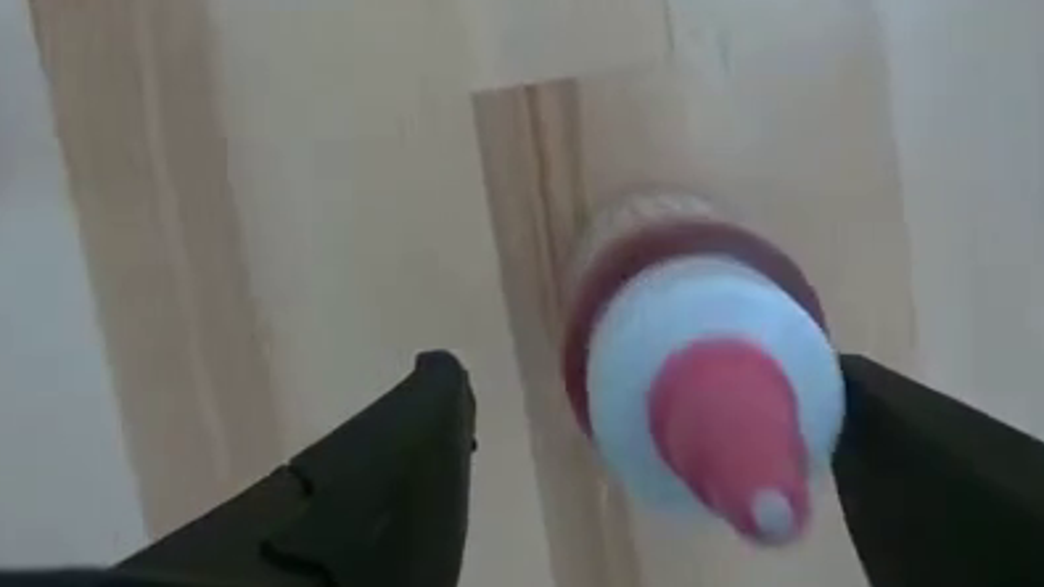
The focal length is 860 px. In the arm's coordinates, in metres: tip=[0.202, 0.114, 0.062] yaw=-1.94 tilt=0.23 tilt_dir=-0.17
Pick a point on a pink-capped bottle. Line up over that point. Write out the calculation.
Pink-capped bottle: pixel (696, 379)
Where the gripper would land: (653, 388)
Offset right in the picture: about 0.003 m
Offset up in the picture: about 0.009 m
Picture right, in the arm's axes = (cos(yaw), sin(yaw)) = (cos(-1.94), sin(-1.94)) = (-0.361, -0.933)
Picture up, in the arm's axes = (-sin(yaw), cos(yaw)) = (0.933, -0.361)
Move = offset right * picture right + offset up * picture up = 0.003 * (-0.361, -0.933) + 0.009 * (0.933, -0.361) = (0.007, -0.006) m
Goal = tip + move = (0.202, 0.114) + (0.007, -0.006) = (0.209, 0.108) m
Distance to move = sqrt(0.007^2 + (-0.006)^2) = 0.009 m
Lined up to begin with (within 0.02 m)? 0.009 < 0.02, so yes
